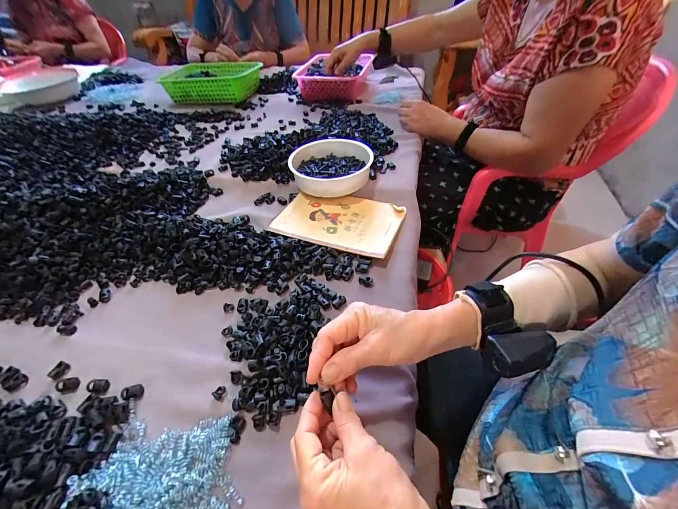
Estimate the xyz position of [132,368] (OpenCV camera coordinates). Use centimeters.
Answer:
(-24.9, 13.8, 36.3)

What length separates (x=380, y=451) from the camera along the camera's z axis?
0.709ft

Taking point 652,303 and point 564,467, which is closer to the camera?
point 652,303

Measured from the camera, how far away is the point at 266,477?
277 mm

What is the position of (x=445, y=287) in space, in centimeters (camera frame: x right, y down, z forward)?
(24.2, 7.6, 68.2)

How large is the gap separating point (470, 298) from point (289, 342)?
8.11 inches

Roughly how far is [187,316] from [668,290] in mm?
483

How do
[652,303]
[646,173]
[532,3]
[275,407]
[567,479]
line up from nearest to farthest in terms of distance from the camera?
[652,303] → [567,479] → [275,407] → [532,3] → [646,173]

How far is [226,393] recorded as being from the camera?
1.082 feet

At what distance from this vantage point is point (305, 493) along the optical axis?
201 mm

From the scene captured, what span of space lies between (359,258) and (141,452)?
336 millimetres

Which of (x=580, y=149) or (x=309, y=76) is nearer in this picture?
(x=580, y=149)

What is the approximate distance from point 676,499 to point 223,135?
909mm

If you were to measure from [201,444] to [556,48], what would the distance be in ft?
2.606

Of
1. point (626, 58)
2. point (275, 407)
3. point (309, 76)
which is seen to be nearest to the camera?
point (275, 407)

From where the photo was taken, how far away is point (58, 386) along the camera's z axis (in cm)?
34.5

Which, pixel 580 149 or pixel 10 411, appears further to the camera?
pixel 580 149

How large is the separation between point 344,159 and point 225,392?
1.598 feet

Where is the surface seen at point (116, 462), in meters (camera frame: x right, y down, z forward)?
(-0.211, 0.198, 0.286)

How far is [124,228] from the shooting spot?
20.05 inches

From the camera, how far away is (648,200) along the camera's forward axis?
141.7 cm

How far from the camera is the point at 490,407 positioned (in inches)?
13.43

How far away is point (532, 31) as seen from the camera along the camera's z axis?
63.5 centimetres
